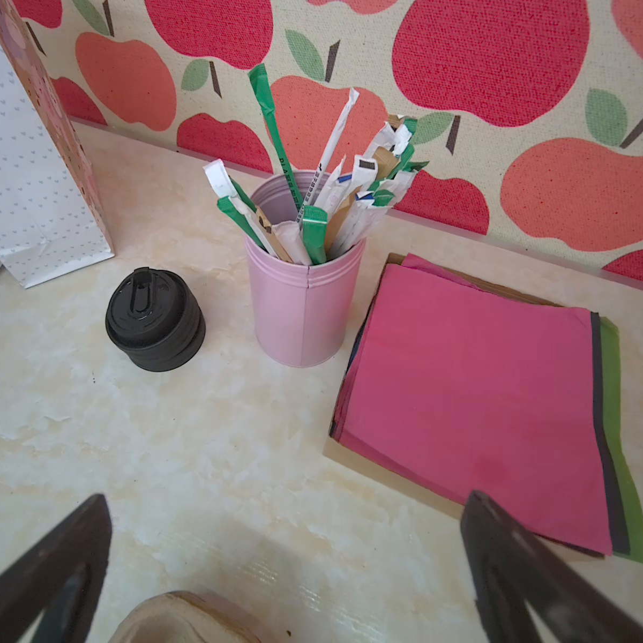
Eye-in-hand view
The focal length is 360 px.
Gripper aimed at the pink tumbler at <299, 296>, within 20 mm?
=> No
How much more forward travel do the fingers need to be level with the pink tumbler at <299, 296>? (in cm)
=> 20.4 cm from the fingertips.
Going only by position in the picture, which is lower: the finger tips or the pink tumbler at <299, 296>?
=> In the picture, the finger tips appear lower than the pink tumbler at <299, 296>.
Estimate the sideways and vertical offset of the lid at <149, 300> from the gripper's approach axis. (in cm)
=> Shift 13.6 cm left and 6.4 cm down.
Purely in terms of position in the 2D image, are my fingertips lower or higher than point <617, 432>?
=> In the 2D image, the fingertips appear lower than point <617, 432>.
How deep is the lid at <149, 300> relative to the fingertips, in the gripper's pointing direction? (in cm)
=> About 26.5 cm along the axis.
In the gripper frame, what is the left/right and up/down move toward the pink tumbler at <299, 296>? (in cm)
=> Shift 1.2 cm right and 3.2 cm down.
